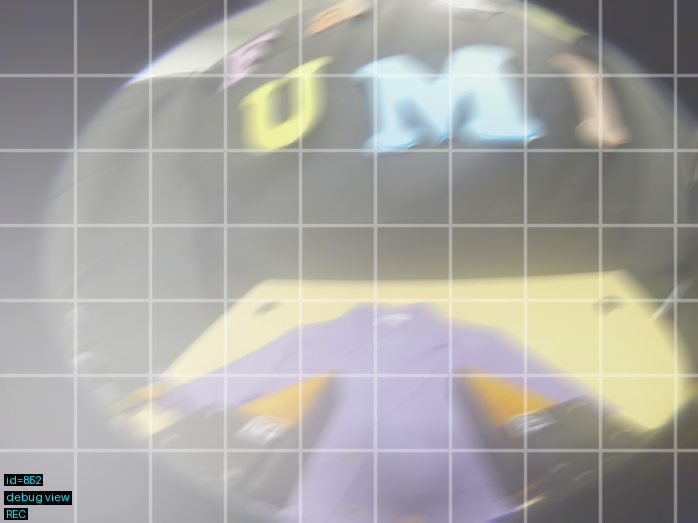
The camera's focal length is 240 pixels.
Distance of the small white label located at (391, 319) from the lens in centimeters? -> 43.4 cm
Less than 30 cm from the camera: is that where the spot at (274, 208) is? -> No
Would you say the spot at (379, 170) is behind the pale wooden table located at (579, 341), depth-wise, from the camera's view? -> Yes
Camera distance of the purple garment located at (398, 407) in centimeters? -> 25.7 cm
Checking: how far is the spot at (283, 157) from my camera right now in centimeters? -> 54.8 cm
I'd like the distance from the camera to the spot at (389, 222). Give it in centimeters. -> 51.3 cm
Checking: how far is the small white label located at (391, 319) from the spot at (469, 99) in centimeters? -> 52.9 cm
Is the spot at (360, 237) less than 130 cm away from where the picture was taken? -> Yes
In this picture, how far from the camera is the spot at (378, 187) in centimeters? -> 48.8 cm
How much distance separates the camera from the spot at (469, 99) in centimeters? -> 30.6 cm
